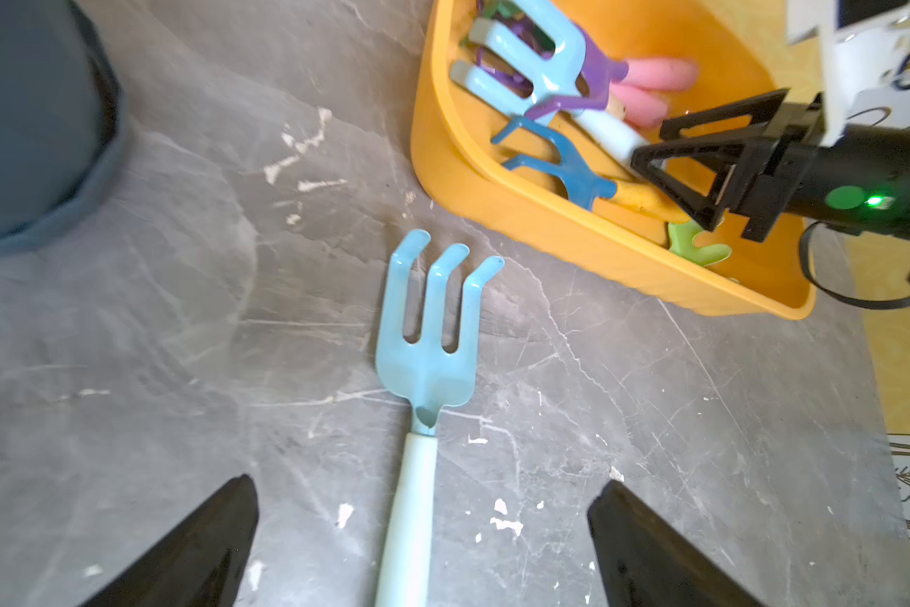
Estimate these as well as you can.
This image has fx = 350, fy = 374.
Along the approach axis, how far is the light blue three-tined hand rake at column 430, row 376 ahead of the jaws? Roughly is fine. ~10 cm
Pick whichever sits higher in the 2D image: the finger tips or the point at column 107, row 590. the finger tips
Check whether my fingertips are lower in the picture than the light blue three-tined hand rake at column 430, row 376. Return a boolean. true
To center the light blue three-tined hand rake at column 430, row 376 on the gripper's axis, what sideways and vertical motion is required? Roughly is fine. 1 cm to the right, then 4 cm down
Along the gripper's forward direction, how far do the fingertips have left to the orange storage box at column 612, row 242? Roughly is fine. ~13 cm
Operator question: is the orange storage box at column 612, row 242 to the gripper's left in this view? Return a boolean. false
